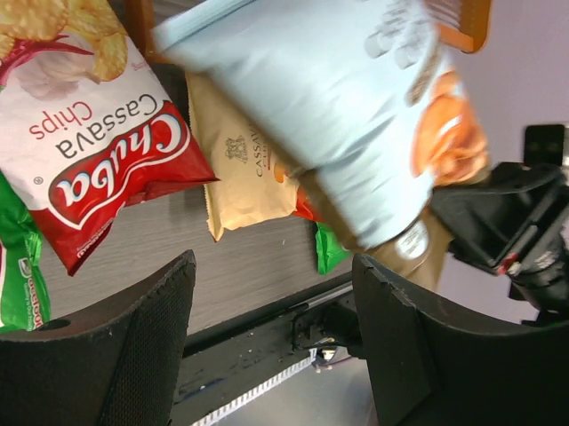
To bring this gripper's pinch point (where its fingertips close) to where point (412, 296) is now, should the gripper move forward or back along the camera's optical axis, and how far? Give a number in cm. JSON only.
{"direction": "back", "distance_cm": 5.4}

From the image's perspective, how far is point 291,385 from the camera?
626 mm

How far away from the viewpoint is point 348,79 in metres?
0.169

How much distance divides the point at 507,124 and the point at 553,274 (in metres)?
0.475

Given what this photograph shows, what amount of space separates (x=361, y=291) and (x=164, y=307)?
71 mm

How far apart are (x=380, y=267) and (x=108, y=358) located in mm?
89

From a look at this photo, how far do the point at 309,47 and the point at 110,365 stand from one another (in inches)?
5.79

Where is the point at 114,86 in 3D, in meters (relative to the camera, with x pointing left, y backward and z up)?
(0.130, -0.262, 0.098)

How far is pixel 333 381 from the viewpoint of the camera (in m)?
0.730

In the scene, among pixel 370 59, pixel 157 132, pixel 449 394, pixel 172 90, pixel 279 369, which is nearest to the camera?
pixel 449 394

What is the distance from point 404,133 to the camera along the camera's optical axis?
0.635ft

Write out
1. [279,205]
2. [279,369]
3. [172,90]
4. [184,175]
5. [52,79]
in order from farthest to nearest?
1. [279,369]
2. [279,205]
3. [172,90]
4. [184,175]
5. [52,79]

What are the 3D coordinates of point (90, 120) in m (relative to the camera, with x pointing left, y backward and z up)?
(0.142, -0.251, 0.069)

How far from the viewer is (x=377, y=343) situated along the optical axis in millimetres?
113

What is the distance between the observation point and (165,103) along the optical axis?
0.972 feet

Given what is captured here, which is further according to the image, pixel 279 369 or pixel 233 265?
pixel 279 369

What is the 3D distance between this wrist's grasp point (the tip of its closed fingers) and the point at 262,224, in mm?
361

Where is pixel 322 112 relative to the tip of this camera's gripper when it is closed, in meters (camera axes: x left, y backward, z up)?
(-0.022, -0.024, 0.069)

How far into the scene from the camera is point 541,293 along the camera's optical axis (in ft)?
1.037

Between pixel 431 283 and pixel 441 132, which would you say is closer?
pixel 441 132

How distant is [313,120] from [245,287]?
37.3 centimetres

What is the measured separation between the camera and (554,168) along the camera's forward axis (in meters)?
0.279

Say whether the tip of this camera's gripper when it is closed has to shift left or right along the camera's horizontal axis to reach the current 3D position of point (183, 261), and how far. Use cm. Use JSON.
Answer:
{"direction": "left", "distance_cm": 3.5}

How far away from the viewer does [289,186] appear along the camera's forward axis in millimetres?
479

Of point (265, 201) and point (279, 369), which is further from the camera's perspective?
point (279, 369)

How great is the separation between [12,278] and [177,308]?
0.211 m

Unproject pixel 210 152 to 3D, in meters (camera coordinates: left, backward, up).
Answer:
(0.081, -0.375, 0.068)
